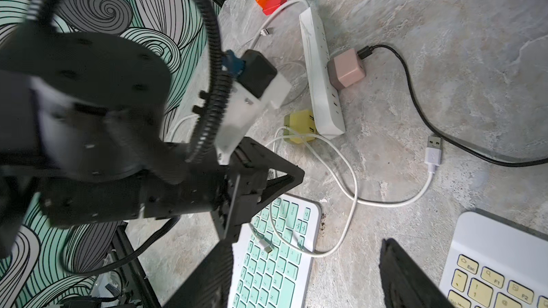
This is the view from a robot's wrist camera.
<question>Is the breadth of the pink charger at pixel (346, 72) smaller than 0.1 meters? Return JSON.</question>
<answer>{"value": true}</answer>
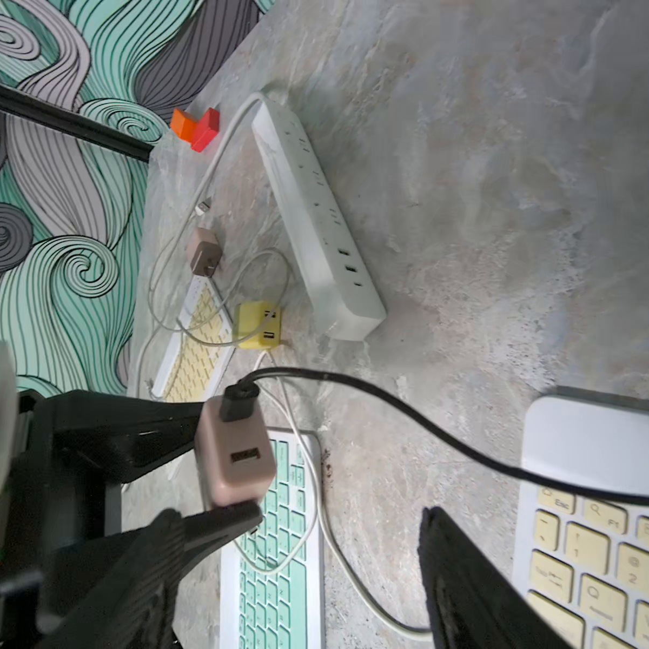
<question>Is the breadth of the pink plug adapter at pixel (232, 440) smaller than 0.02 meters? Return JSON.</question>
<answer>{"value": false}</answer>
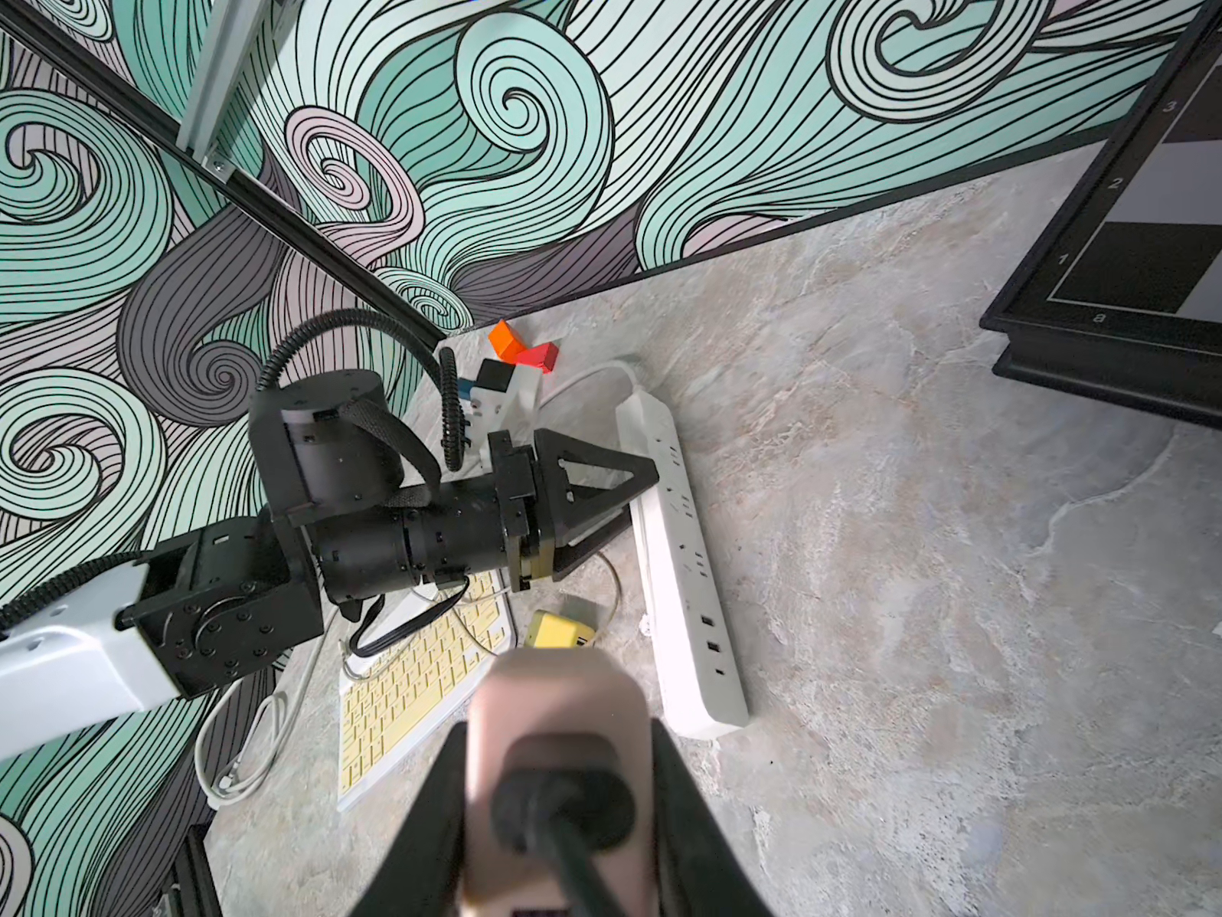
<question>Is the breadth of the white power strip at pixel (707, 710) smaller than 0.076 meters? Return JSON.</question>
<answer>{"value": true}</answer>
